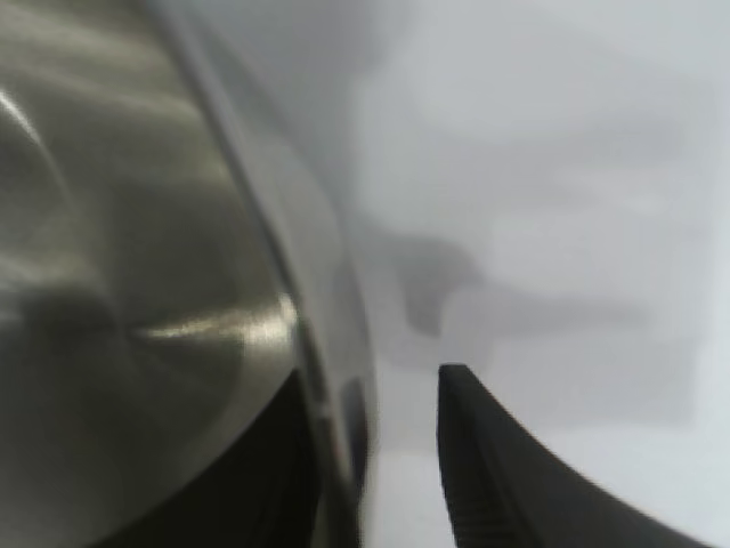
Operator: Pixel (439, 17) or pixel (535, 452), which one's closer?
1) pixel (439, 17)
2) pixel (535, 452)
Robot: 2
Operator: Can you tell how far pixel (659, 45) is from the camera?
1) 3.2 centimetres
2) 6.4 centimetres
3) 12.8 centimetres
Robot: 3
Operator: how far is pixel (632, 170) from pixel (659, 45) in real life
1) 2.7 centimetres
2) 4.0 centimetres
Robot: 1
Operator: What distance separates pixel (632, 170) from the camera?
1) 25.3 centimetres
2) 13.1 centimetres
3) 48.6 centimetres
4) 93.4 centimetres
Robot: 2
Operator: Compute the depth of pixel (430, 144) in camera coordinates.
1) 6.9 centimetres
2) 3.3 centimetres
3) 14.3 centimetres
4) 1.6 centimetres
Robot: 3
